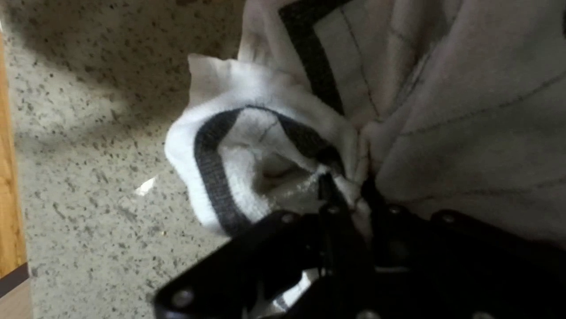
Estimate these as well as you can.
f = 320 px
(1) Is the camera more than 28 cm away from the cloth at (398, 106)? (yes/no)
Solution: no
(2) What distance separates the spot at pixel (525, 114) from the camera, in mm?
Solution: 126 mm
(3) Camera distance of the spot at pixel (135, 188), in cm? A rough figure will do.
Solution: 22 cm
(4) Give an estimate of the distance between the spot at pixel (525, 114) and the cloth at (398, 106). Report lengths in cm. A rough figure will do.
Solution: 5 cm
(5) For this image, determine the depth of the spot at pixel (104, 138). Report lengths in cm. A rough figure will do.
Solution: 21 cm
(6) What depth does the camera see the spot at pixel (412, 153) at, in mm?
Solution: 141 mm
